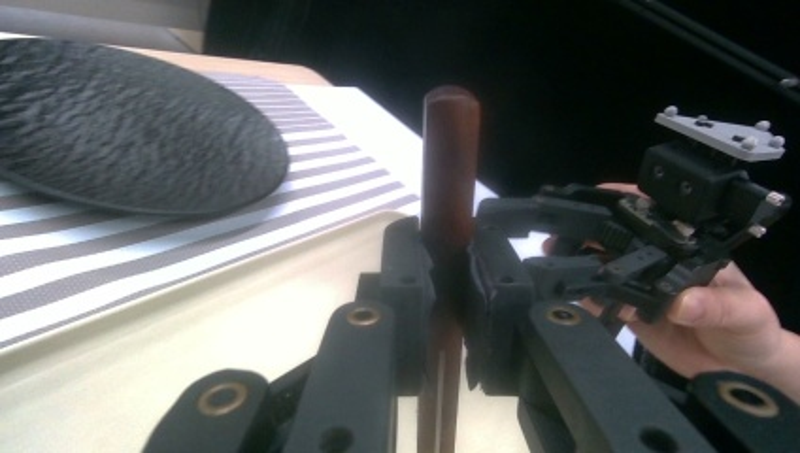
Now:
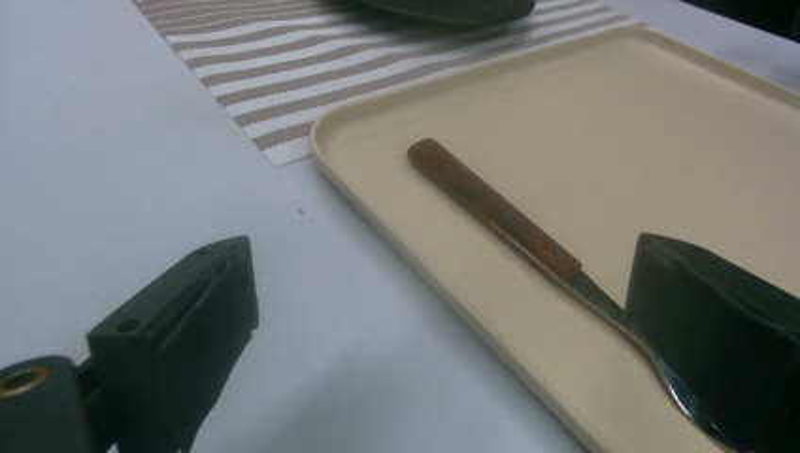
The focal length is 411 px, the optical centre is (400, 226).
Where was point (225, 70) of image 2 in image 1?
out of view
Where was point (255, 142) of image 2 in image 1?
out of view
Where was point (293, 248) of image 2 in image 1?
out of view
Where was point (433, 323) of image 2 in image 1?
out of view
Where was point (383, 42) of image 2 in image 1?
[25, 224]
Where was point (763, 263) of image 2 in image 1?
out of view
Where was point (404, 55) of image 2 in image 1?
[50, 253]
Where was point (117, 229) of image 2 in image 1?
out of view
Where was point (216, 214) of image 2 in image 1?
out of view
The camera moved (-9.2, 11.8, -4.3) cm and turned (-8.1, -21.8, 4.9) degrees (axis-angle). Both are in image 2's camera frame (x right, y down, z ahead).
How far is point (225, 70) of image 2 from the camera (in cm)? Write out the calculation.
Match in image 1: out of view, so can't triangulate
Estimated depth ≈ 25.4 cm
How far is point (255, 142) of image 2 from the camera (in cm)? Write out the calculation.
Match in image 1: out of view, so can't triangulate
Estimated depth ≈ 21.1 cm
